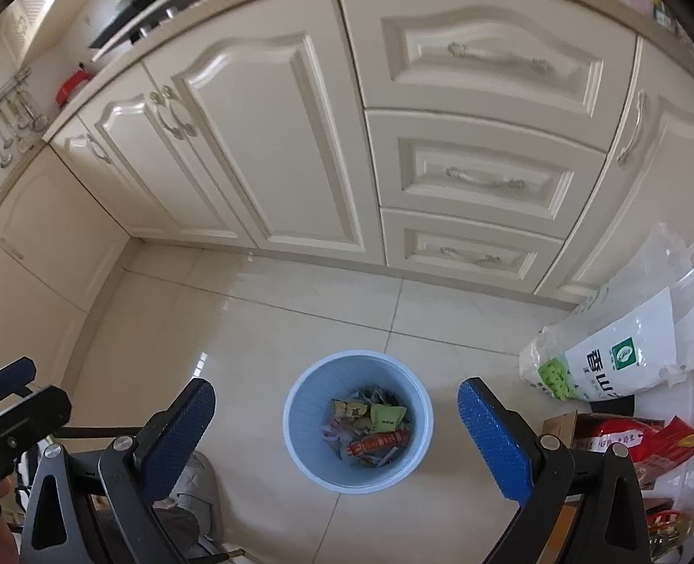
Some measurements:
Operator: How far does the camera sit from the surface at column 220, row 457, in mm? No need to be exact. Don't use digits.
Robot: Six hundred thirty-eight millimetres
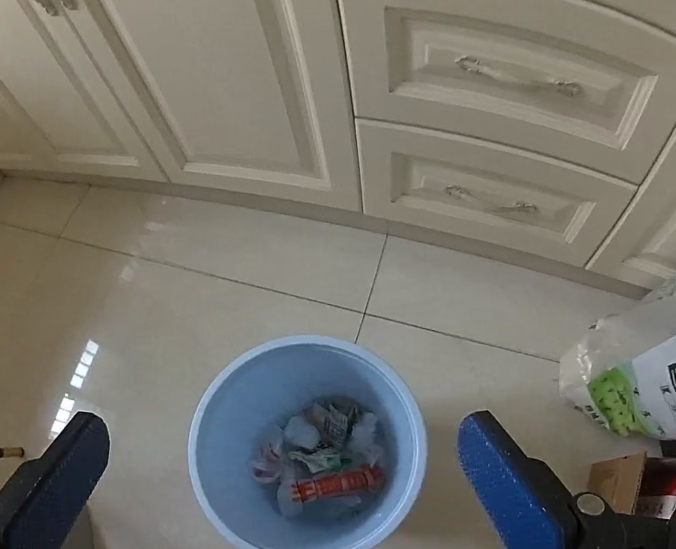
Operator: How far does the camera sit from the surface at column 116, row 287, in mm? No need to be exact. Don't use digits.
Robot: Seven hundred seventy-two millimetres
